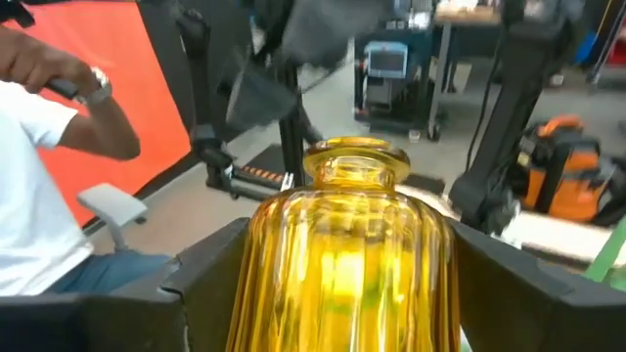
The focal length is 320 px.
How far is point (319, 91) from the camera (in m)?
3.706
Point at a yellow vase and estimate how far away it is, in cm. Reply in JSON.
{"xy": [348, 288], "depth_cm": 6.8}
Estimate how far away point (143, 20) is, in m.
1.973
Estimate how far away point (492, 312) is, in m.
0.076
